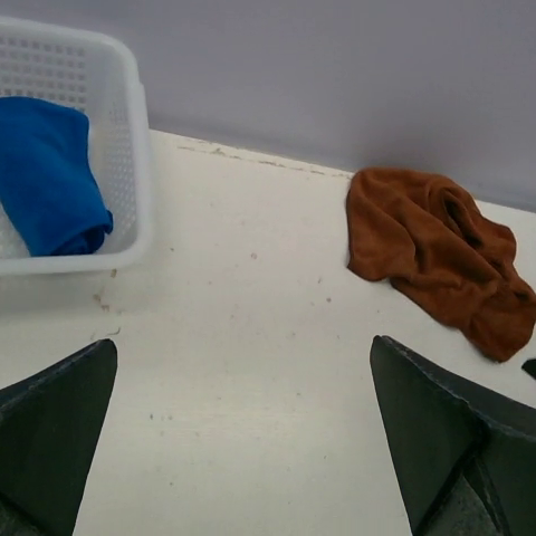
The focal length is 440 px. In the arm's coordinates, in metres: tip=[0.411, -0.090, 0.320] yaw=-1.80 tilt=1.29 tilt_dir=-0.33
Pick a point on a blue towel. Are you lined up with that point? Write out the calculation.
Blue towel: at (27, 142)
Spot straight below the gripper: (148, 424)
Gap right in the image ≈ -0.144 m
Gap up in the image ≈ 0.237 m
Image right, in the arm's axes = (cos(yaw), sin(yaw)) = (cos(-1.80), sin(-1.80)) = (-0.227, -0.974)
Image up, in the arm's axes = (-sin(yaw), cos(yaw)) = (0.974, -0.227)
Move = gap right × image right + gap up × image up = -0.144 × (-0.227, -0.974) + 0.237 × (0.974, -0.227) = (0.264, 0.086) m
Goal = tip + move = (0.411, -0.090) + (0.264, 0.086) = (0.675, -0.004) m
Distance to move = √(0.264² + 0.086²) = 0.278 m
Lined up (within 0.02 m)? 0.278 ≥ 0.02, so no
